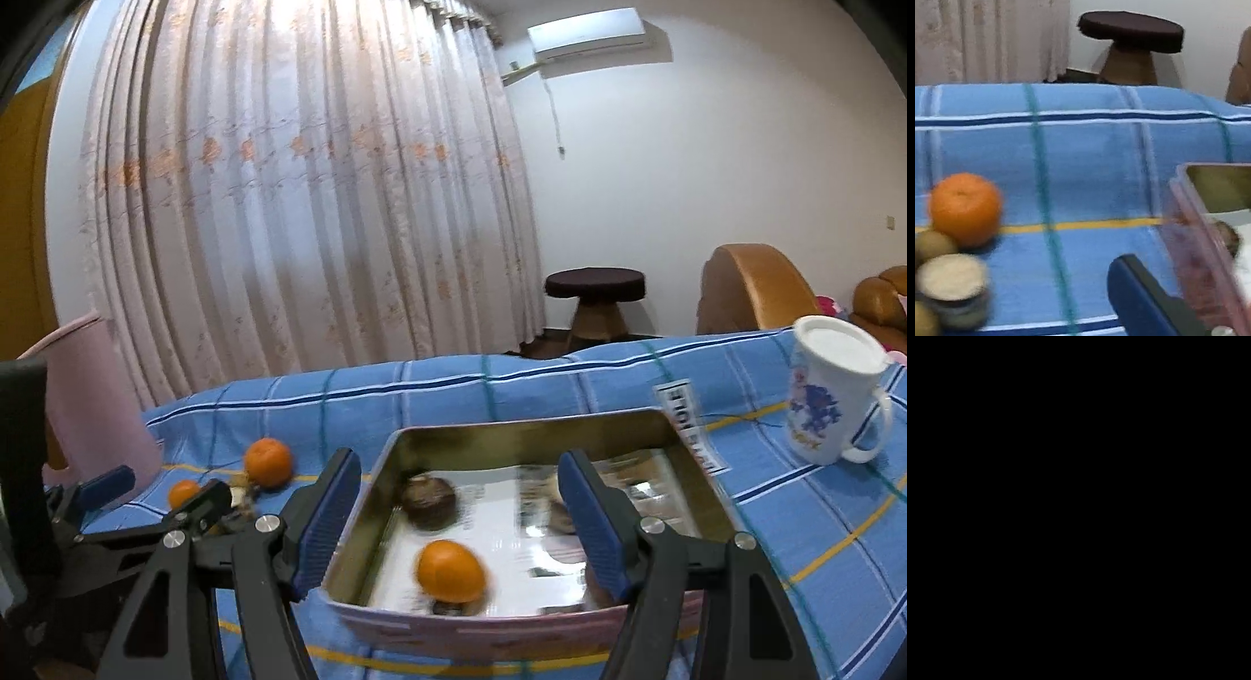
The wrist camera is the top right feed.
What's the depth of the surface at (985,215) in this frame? Approximately 8 inches.
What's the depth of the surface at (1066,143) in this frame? Approximately 10 inches.
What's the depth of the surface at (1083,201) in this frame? Approximately 10 inches.
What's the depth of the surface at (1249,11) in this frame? Approximately 84 inches.
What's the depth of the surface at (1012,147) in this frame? Approximately 10 inches.
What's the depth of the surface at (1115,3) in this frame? Approximately 91 inches.
